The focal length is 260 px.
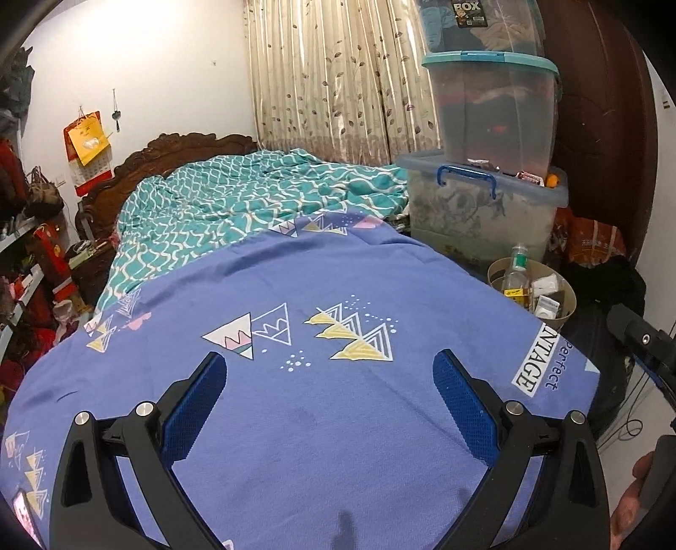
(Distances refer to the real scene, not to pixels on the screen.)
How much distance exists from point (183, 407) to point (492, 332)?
1.201 feet

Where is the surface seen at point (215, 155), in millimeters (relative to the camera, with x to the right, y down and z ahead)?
(-1031, -1155, 1948)

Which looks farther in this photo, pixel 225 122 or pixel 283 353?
pixel 225 122

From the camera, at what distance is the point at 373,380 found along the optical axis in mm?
282

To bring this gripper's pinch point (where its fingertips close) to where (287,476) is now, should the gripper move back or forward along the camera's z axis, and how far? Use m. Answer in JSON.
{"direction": "forward", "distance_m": 0.064}

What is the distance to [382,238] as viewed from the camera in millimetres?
568

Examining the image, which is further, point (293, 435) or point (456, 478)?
point (293, 435)

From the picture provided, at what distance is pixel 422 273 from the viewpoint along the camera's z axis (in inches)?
17.78

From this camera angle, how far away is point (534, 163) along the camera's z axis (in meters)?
0.413

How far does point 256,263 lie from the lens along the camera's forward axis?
1.842 ft

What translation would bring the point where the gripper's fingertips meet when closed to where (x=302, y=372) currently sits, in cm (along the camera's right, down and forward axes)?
(-3.5, 7.3, 17.3)

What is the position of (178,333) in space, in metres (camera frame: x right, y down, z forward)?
(-0.264, 0.084, 0.388)

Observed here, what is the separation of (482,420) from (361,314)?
32.0 cm

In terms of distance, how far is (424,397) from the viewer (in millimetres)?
252

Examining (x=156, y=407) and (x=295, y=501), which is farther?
(x=295, y=501)

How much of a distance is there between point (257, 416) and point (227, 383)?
0.227 ft

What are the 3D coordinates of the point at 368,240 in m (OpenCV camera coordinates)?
(0.085, -0.101, 0.584)

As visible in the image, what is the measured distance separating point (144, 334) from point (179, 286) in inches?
5.93

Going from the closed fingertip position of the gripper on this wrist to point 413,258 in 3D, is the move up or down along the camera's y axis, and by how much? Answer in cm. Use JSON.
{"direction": "up", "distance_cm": 8.7}

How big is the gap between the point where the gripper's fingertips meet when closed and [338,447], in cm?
15.2

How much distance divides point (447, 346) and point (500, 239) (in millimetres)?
370

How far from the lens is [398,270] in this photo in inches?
18.57

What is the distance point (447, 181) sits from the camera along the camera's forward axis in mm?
535

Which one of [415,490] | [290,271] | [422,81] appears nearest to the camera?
[415,490]

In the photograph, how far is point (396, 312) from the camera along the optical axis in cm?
37.8

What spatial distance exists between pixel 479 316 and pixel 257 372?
1.055ft

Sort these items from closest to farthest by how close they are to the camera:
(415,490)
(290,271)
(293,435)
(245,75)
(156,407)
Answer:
(156,407)
(415,490)
(293,435)
(290,271)
(245,75)
